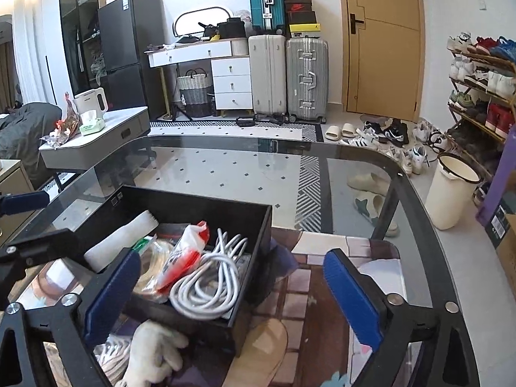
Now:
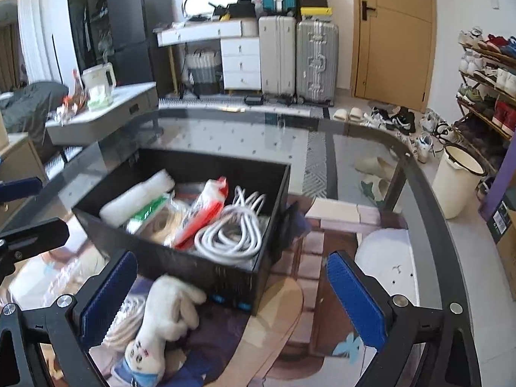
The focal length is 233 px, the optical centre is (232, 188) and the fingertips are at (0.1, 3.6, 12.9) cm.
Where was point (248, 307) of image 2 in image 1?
[230, 351]
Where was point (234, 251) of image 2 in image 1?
[209, 305]
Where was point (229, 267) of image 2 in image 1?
[204, 321]
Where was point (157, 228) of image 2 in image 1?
[141, 270]
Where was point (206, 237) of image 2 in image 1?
[182, 291]
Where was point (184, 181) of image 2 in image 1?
[168, 221]
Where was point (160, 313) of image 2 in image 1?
[144, 357]
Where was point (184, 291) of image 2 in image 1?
[166, 337]
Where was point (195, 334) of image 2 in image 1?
[180, 375]
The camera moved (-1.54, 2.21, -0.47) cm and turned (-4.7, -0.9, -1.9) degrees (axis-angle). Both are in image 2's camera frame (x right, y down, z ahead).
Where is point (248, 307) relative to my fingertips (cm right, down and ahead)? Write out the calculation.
Match in image 1: (230, 351)
Lens distortion: too large to triangulate
Depth by eye ~ 16.1 cm
Right of the camera ~ 1.2 cm
Down from the camera ~ 9.1 cm
Offset = (right, down, depth) - fingertips = (1.2, 9.1, 16.1) - (0.1, 3.6, 12.9) = (1.1, 5.5, 3.2) cm
If I closed now, would that point be between the fingertips? no
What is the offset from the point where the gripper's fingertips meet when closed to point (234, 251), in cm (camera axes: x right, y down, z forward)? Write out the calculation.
Match in image 1: (209, 305)
Lens distortion: too large to triangulate
Depth by eye ~ 13.6 cm
Right of the camera = (x - centre x) * depth / focal length = (234 - 232) * 13.6 / 233 = 0.1 cm
Down from the camera = (y - centre y) * depth / focal length = (251 - 188) * 13.6 / 233 = 3.7 cm
Offset = (right, down, depth) - fingertips = (0.1, 3.7, 13.6) - (0.1, 3.6, 12.9) = (0.0, 0.1, 0.7) cm
If I closed now, would that point be between the fingertips? maybe
